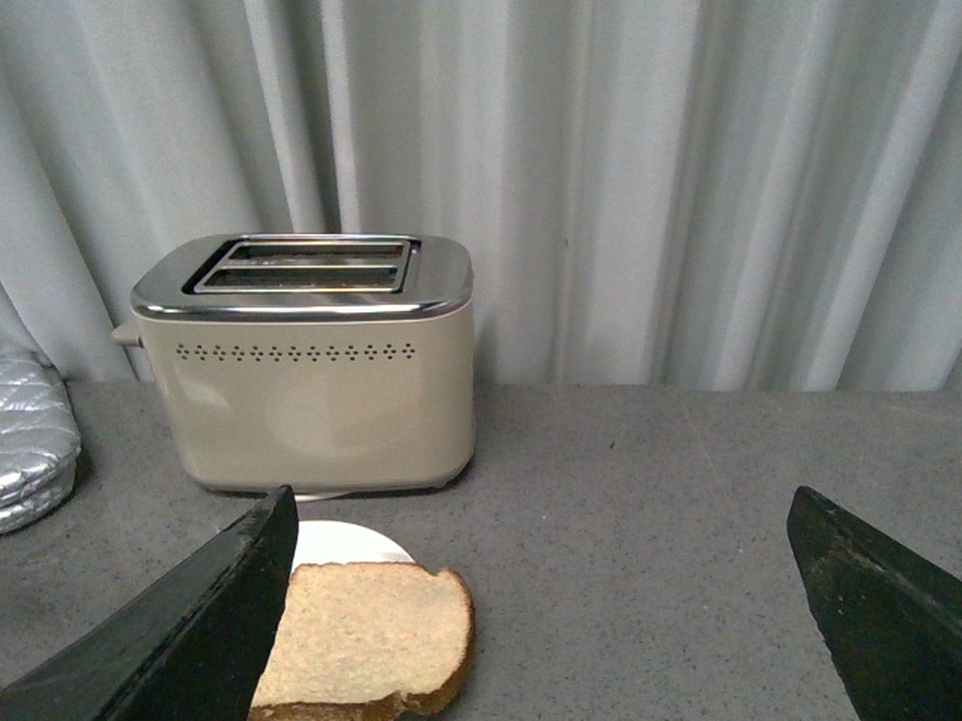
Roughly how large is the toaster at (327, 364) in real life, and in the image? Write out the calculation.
True size ≈ 23.8 cm
Edge pixels: (151, 364), (472, 364)
Apparent size = 472 − 151 = 321 px
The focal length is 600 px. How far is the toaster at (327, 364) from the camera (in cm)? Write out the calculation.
Depth = focal length × true size ÷ apparent size = 600 × 23.8 ÷ 321 = 44.5 cm
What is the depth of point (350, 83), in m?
0.535
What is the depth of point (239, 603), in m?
0.079
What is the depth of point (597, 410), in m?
0.634
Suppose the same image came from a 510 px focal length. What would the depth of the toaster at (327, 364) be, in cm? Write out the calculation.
Depth = focal length × true size ÷ apparent size = 510 × 23.8 ÷ 321 = 37.8 cm
